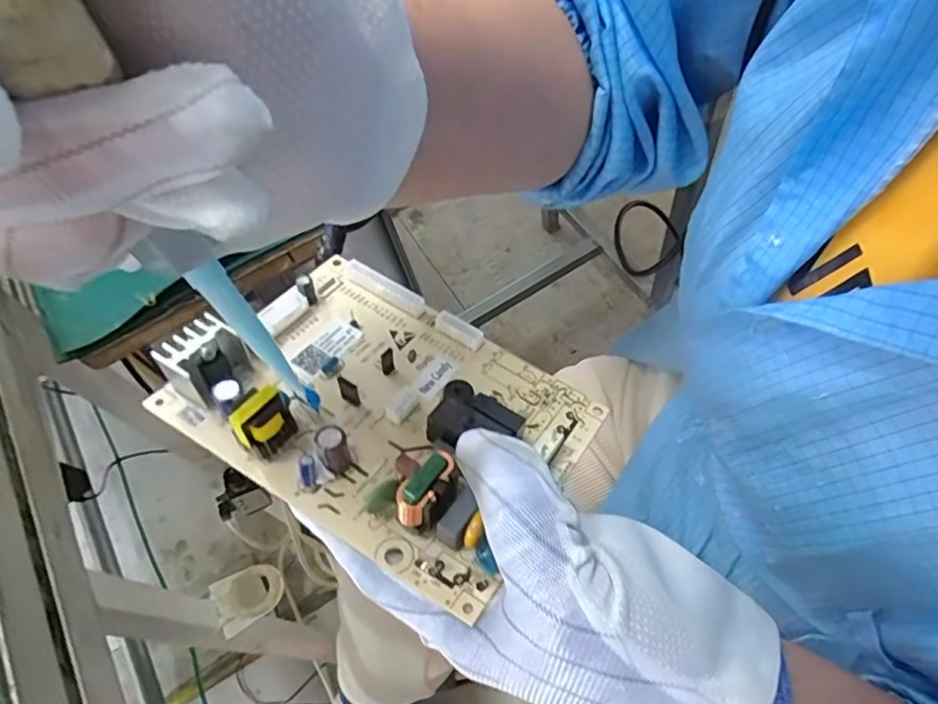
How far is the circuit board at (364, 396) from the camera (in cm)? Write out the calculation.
Edge pixels: (160, 366), (497, 576)
Actual size: about 14.6 cm
Size in pixels = sqrt((497 - 160)^2 + (576 - 366)^2) = 397 px
Focal length: about 570 px
Depth = focal length * actual size / size in pixels = 570 * 14.6 / 397 = 21.0 cm
